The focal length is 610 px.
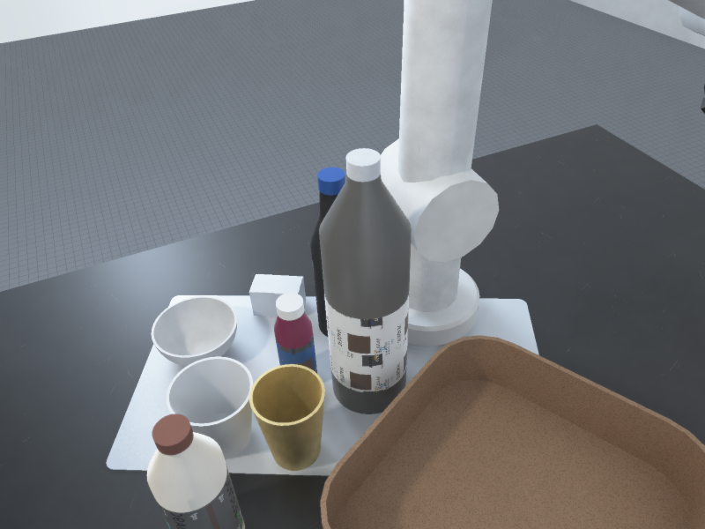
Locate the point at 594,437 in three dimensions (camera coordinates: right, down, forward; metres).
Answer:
(0.263, 0.188, 0.657)

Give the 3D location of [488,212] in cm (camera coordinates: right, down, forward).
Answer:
(15.1, -5.7, 67.1)

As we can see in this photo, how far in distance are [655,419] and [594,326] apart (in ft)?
0.677

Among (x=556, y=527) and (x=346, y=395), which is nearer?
(x=556, y=527)

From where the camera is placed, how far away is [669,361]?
73.8 centimetres

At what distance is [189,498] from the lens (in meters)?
0.492

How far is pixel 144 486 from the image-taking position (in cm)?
63.6

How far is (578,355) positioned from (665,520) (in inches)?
8.44

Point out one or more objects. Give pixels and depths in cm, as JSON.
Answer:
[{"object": "cup", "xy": [215, 400], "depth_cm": 68.6}, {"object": "bottle", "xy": [294, 332], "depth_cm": 66.2}]

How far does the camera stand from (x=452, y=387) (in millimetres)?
715

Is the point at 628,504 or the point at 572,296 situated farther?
the point at 572,296

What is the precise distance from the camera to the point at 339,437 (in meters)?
0.672

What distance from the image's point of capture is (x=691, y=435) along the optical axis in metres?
0.574

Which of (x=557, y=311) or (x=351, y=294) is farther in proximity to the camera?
(x=557, y=311)

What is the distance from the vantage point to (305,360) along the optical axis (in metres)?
0.691

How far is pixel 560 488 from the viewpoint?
0.614m

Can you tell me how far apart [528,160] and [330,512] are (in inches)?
30.10

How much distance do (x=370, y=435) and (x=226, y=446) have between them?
157 millimetres
